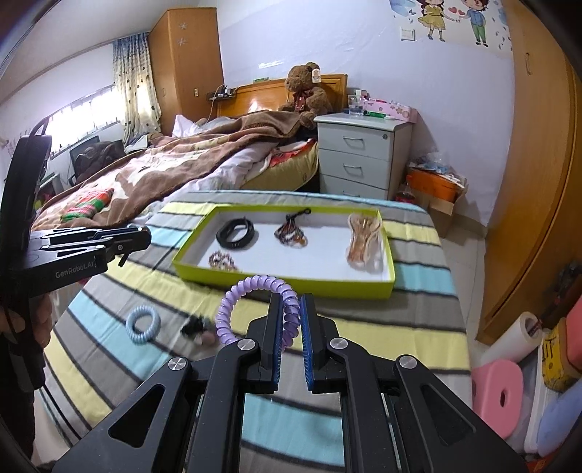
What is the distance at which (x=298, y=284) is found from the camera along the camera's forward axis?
9.46 inches

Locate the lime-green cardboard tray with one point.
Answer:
(315, 288)

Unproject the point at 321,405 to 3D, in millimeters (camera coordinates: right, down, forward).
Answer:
(27, 139, 156)

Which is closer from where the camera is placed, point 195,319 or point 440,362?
point 440,362

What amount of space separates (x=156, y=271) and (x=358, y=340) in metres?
0.296

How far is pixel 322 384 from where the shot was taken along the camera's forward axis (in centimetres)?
6.5

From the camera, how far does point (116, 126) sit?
5.791 feet

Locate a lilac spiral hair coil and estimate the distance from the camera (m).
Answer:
(251, 287), 0.138 m

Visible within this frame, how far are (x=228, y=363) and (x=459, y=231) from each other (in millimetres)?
1476

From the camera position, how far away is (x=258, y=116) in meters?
1.123

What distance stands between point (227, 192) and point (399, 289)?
1.349 ft

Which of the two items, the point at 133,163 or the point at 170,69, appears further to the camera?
the point at 170,69

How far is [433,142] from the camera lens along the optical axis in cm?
100.6

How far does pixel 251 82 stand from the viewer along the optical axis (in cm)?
163.5

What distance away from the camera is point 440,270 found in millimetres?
258

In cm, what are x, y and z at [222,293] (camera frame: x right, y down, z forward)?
(-8.2, 6.1, 26.5)

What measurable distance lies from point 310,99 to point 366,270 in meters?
1.108

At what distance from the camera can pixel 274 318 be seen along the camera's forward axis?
0.096 m

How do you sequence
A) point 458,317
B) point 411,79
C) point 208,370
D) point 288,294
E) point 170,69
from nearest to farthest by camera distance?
point 208,370 → point 288,294 → point 458,317 → point 411,79 → point 170,69
